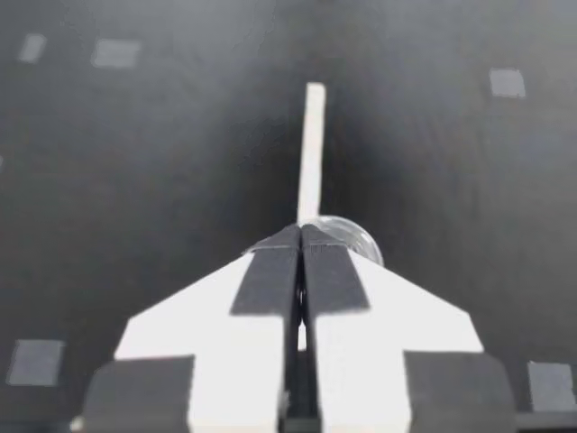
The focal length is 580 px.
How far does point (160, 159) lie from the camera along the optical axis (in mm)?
280

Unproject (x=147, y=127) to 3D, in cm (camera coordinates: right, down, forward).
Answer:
(-8.0, -4.3, 28.8)

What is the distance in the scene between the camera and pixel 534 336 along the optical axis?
0.248 metres

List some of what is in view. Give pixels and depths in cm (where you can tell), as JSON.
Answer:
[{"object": "stick", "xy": [312, 145], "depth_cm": 28.8}, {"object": "cup", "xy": [352, 237]}]

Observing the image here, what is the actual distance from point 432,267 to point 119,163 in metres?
0.156

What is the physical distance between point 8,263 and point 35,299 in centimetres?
2.2

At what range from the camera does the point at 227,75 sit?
0.306 m

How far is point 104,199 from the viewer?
0.268 m

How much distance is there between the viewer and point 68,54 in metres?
0.308

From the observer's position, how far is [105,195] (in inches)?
10.60

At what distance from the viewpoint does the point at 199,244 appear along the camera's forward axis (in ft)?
0.854

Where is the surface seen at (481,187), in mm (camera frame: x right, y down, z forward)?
(86, -13, 281)

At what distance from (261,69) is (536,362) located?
0.198 m

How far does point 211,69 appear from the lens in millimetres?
307

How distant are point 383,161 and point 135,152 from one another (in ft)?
0.400
